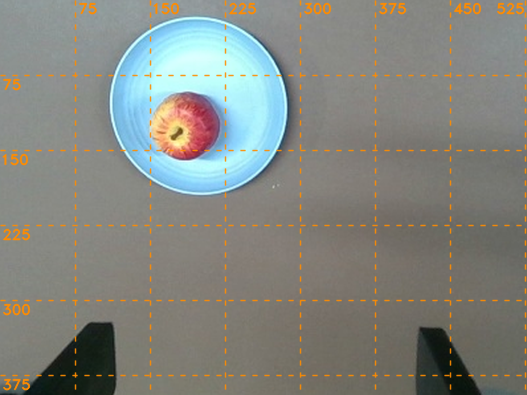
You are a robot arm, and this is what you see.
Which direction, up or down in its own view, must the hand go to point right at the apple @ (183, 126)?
up
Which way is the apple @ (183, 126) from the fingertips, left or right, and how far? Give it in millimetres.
112 millimetres to the left
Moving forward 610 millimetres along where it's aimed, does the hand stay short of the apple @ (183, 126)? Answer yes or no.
no
